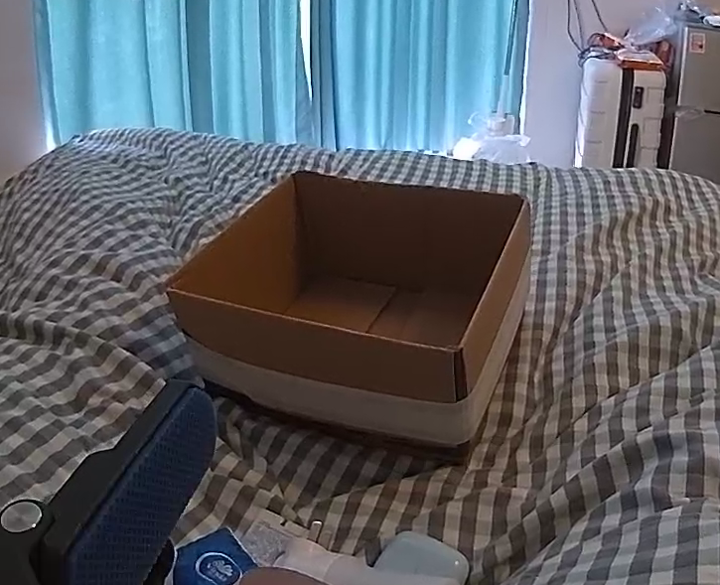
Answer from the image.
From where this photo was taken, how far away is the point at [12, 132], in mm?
967 millimetres

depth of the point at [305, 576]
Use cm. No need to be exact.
26 centimetres

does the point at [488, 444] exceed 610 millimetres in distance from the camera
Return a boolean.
false

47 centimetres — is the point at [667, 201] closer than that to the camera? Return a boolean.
false

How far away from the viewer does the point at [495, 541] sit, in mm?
333 millimetres

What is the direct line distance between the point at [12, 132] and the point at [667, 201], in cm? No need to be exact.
107 centimetres

